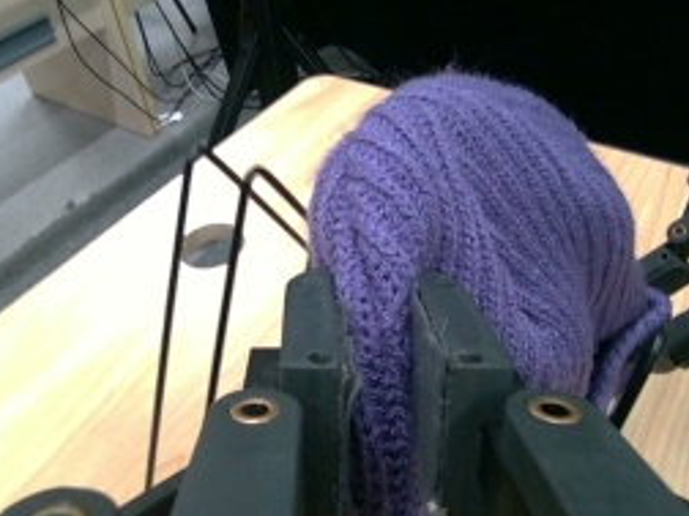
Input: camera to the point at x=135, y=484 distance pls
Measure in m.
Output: 0.304 m
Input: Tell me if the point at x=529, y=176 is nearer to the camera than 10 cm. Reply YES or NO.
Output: NO
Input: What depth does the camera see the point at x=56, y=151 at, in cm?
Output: 160.6 cm
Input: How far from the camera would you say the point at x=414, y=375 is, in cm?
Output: 9.1 cm
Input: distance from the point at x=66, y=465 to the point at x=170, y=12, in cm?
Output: 210.6 cm
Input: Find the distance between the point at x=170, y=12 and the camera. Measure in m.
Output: 2.113 m
